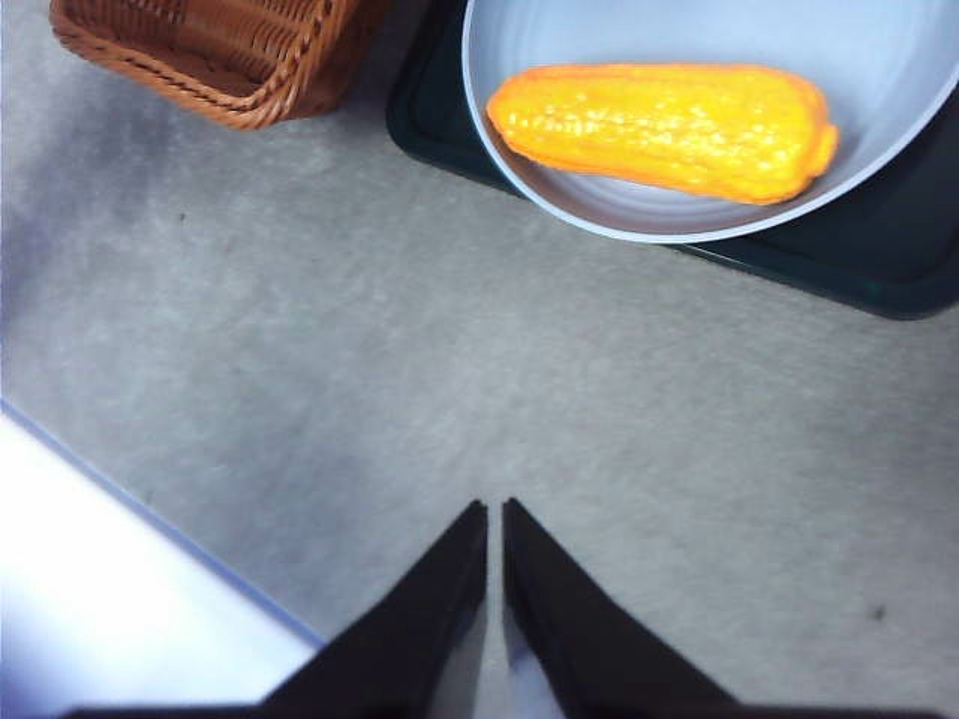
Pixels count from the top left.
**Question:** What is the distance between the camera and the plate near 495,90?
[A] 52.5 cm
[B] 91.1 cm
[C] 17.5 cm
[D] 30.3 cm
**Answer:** [D] 30.3 cm

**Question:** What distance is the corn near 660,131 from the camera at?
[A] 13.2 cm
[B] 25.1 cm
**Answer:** [B] 25.1 cm

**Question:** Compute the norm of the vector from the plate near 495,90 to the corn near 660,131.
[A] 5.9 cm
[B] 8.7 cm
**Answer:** [B] 8.7 cm

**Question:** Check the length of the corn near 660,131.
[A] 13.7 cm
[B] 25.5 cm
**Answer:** [A] 13.7 cm

